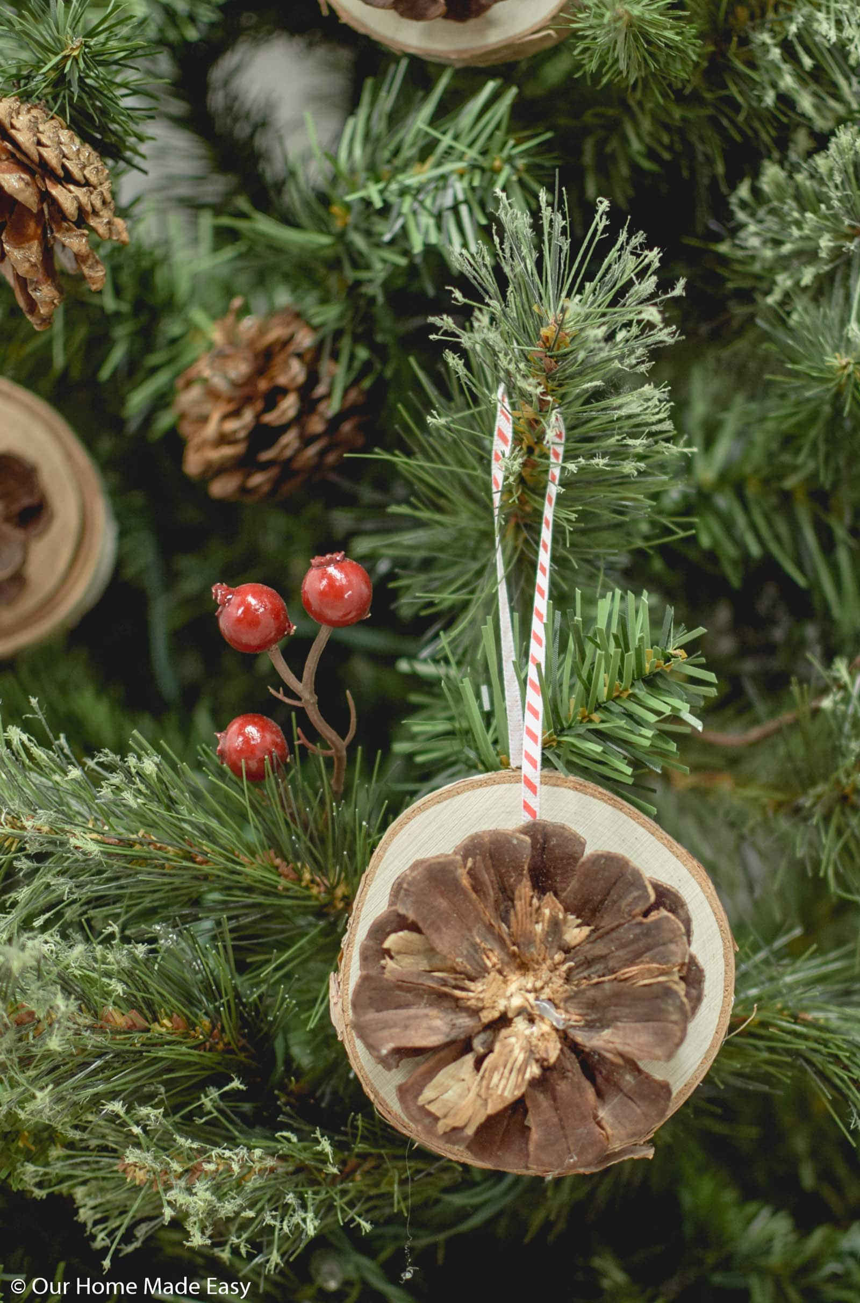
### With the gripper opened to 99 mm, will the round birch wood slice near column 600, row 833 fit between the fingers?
Yes.

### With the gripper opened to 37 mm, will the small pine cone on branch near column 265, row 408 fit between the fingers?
No.

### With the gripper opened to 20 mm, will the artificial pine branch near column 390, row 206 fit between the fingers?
No.

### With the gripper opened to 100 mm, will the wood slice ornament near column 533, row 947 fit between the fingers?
Yes.

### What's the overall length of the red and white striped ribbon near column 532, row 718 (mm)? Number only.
87

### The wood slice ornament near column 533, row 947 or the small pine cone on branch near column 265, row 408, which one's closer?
wood slice ornament

